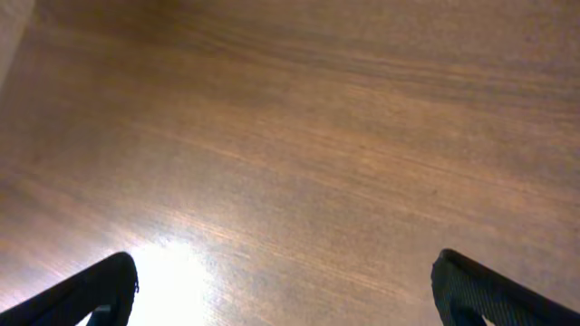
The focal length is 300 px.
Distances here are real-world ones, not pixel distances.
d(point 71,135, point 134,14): 17cm
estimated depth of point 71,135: 35cm
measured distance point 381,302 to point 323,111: 17cm
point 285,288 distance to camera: 26cm
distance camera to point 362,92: 27cm
